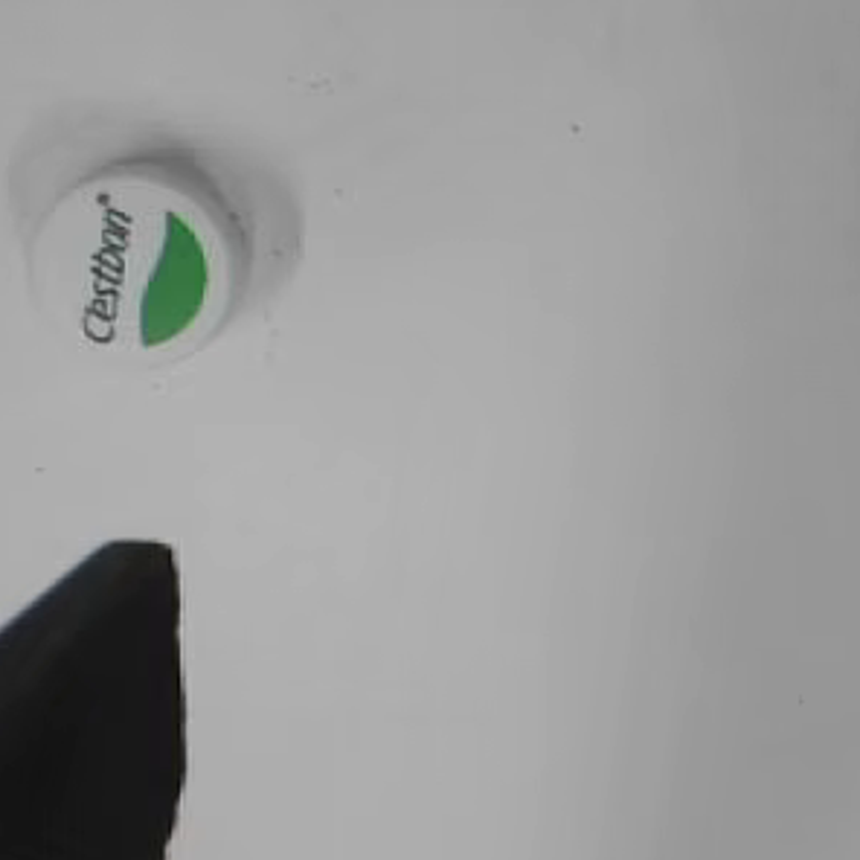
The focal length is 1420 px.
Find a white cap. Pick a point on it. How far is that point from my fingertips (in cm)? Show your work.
Where the fingertips would meet: at (559, 644), depth: about 12.1 cm
White cap: at (138, 254), depth: about 21.5 cm
Forward = object depth - fingertip depth = 21.5 - 12.1 = 9.4 cm
Right of the fingertips: about -6.4 cm
Down from the fingertips: about -3.9 cm
Straight-line distance = sqrt(forward^2 + right^2 + down^2) = sqrt(9.4^2 + (-6.4)^2 + (-3.9)^2) = 12.0 cm
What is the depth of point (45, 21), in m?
0.217
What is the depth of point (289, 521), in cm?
23.8
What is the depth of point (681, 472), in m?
0.239
